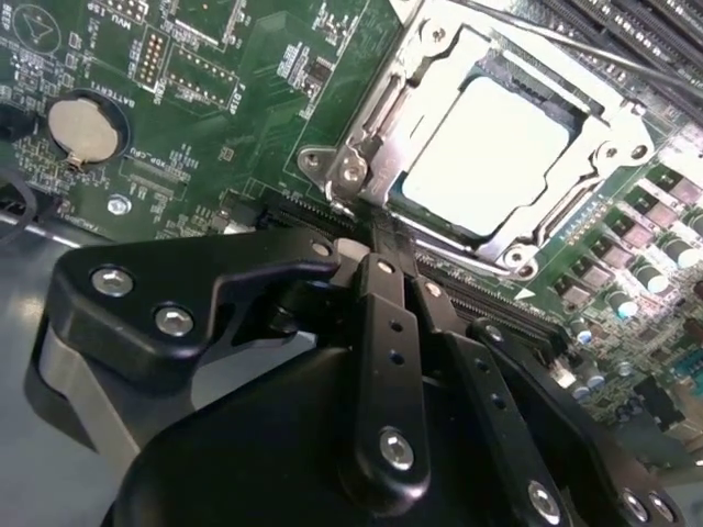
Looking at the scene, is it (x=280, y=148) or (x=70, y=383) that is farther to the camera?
(x=280, y=148)

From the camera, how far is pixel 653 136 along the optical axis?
14.1 cm

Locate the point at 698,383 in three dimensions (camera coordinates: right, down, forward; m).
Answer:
(0.162, 0.057, 0.200)

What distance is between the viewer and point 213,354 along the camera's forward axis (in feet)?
0.299

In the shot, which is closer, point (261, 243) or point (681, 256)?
point (261, 243)

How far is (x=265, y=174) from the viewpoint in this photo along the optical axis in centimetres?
14.6

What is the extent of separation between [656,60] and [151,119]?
15.3 centimetres

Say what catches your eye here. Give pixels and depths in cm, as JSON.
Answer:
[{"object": "cpu cover", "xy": [379, 136], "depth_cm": 13.4}, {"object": "thin lever", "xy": [546, 35], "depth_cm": 12.2}]

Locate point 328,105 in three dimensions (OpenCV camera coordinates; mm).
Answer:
(-6, -48, 134)

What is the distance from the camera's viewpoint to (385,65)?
12.6cm

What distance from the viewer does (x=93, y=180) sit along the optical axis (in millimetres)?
146

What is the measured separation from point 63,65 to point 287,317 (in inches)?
3.95

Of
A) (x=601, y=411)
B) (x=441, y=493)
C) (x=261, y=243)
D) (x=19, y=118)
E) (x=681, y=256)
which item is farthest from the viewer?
(x=601, y=411)

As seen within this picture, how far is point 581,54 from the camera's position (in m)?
0.126

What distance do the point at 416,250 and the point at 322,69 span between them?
0.072 metres

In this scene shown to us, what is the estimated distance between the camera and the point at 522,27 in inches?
4.74

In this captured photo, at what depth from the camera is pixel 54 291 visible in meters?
0.067

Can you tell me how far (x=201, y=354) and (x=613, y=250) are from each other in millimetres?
151
